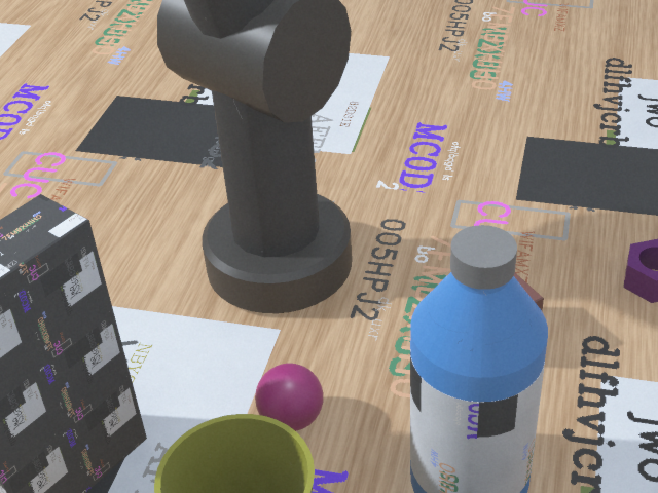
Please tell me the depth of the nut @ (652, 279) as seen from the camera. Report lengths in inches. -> Approximately 25.7 inches.
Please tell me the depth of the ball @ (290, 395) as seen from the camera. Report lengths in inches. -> Approximately 22.6 inches.
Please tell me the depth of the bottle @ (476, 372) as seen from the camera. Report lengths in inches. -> Approximately 18.4 inches.
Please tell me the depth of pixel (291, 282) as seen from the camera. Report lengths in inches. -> Approximately 25.8 inches.
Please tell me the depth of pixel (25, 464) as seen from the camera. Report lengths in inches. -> Approximately 20.6 inches.
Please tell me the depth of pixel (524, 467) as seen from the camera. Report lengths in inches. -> Approximately 20.8 inches.
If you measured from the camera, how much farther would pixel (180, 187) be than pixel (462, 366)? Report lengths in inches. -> It's 12.7 inches farther away.
